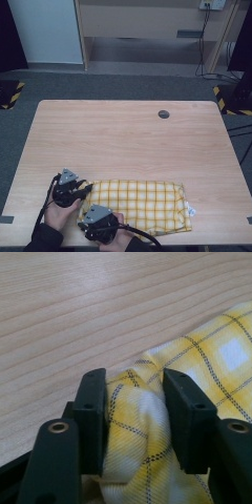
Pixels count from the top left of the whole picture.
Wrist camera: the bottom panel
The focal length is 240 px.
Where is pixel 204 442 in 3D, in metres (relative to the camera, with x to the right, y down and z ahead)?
(0.023, 0.019, 0.073)

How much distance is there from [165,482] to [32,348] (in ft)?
0.297

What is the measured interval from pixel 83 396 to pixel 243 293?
0.167m

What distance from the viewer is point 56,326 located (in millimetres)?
133

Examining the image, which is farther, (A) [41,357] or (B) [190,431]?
(A) [41,357]

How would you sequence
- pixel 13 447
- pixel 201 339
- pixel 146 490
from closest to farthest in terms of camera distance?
pixel 146 490 → pixel 13 447 → pixel 201 339

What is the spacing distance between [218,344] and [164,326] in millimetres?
38

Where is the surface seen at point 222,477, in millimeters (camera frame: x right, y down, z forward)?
(25, 26, 65)

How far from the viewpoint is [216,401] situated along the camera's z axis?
99 millimetres

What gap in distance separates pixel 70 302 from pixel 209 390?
0.096 meters

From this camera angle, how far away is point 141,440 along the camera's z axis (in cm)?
7.5

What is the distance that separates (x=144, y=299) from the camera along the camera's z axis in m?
0.161

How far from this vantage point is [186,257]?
200mm

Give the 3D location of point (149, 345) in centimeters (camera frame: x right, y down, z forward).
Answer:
(1.3, -1.9, 14.0)

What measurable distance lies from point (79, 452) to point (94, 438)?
10 millimetres

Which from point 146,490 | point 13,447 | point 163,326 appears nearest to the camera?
point 146,490

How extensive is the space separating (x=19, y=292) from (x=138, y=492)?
13.0 centimetres

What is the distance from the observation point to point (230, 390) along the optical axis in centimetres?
11.3

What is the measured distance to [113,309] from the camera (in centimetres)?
14.9

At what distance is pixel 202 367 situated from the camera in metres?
0.103

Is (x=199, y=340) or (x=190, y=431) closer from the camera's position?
(x=190, y=431)

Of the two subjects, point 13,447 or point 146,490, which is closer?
point 146,490

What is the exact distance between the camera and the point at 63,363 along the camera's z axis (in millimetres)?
121
